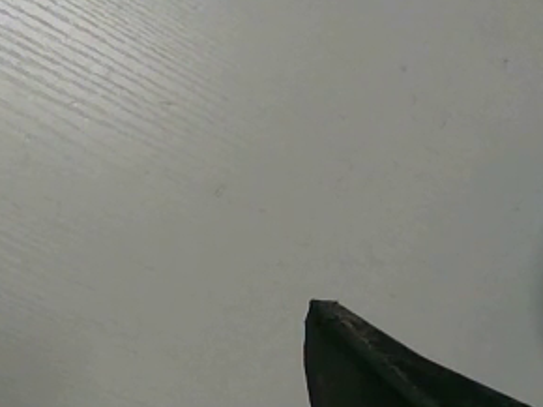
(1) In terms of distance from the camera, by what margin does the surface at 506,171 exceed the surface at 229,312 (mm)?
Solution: 84mm
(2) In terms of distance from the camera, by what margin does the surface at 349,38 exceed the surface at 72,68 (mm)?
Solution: 73mm
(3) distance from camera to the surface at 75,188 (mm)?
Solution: 320mm
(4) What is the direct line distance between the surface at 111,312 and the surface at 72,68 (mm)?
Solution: 112mm
